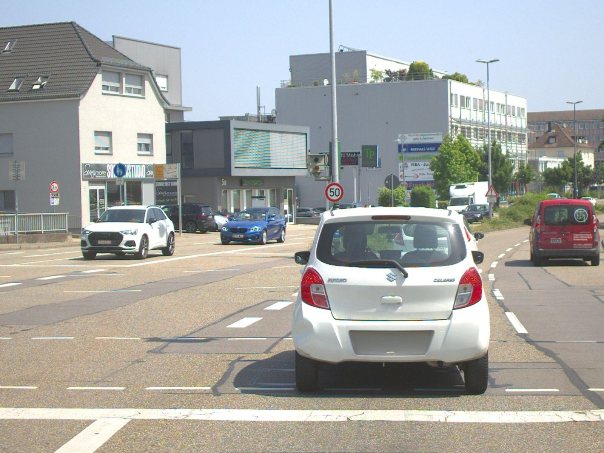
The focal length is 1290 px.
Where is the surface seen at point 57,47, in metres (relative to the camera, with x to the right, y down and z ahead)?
(-14.46, -10.54, 76.73)

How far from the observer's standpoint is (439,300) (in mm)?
9966

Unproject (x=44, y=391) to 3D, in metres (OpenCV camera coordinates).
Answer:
(-2.17, 1.38, 10.92)

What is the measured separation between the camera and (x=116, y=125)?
74.3m

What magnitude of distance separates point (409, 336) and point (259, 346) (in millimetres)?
4630

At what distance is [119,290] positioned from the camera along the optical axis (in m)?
23.4

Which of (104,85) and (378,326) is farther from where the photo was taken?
(104,85)

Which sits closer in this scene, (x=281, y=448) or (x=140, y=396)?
(x=281, y=448)

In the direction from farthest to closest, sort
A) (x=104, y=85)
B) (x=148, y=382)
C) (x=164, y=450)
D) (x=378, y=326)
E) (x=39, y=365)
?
(x=104, y=85)
(x=39, y=365)
(x=148, y=382)
(x=378, y=326)
(x=164, y=450)

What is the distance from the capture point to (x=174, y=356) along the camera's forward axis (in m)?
13.4

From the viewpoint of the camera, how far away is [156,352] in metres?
13.8

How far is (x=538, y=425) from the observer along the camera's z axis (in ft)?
30.2

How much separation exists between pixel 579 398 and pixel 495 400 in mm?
866

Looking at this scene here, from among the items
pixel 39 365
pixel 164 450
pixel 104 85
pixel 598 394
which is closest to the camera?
pixel 164 450

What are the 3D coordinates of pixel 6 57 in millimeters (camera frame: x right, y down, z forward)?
(-17608, -9979, 77344)

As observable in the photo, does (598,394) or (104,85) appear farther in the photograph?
(104,85)

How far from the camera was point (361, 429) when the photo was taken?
29.5ft

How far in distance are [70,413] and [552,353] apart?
5.88 meters

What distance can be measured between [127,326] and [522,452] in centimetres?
919

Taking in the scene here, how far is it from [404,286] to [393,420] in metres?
1.07

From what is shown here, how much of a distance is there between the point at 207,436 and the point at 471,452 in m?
1.82

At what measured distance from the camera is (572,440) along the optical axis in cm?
855

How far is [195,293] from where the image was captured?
22.7m
